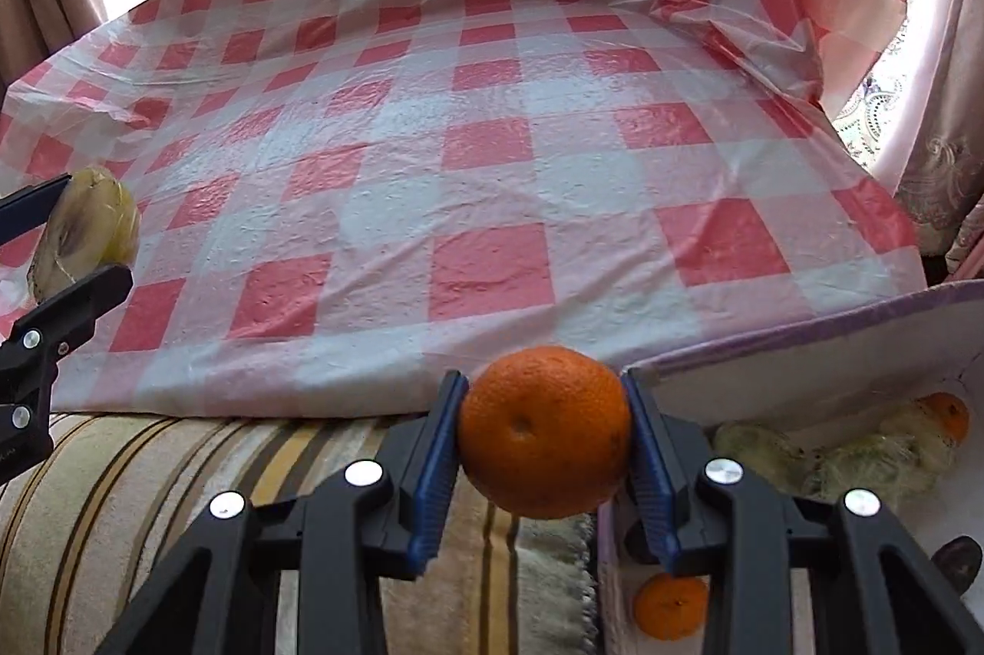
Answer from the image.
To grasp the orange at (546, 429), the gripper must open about 3.7 centimetres.
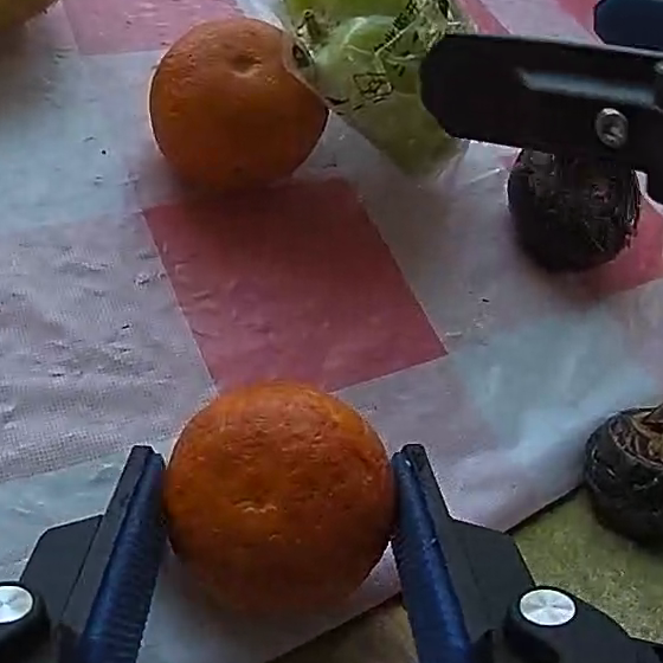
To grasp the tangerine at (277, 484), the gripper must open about 3.6 centimetres.
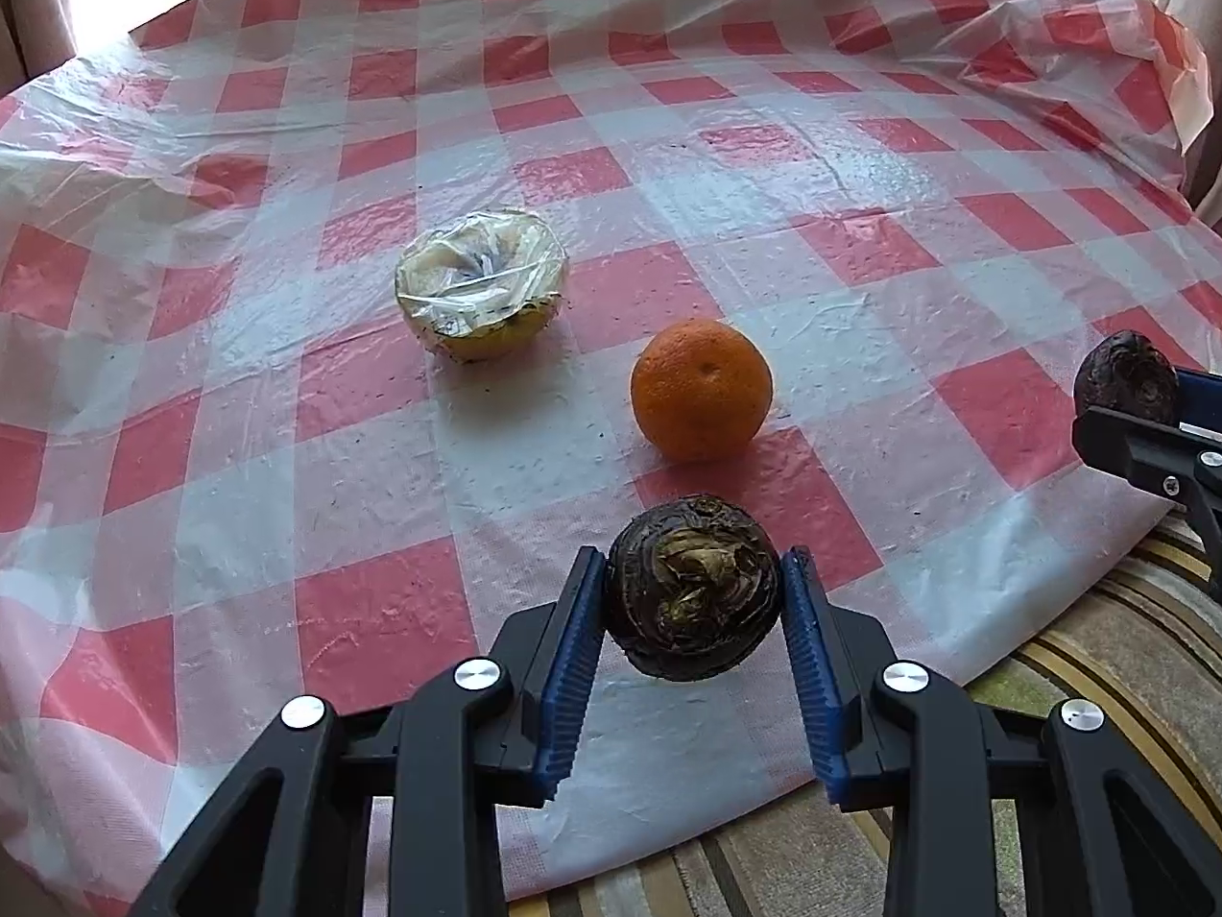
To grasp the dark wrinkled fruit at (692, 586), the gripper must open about 3.6 centimetres.
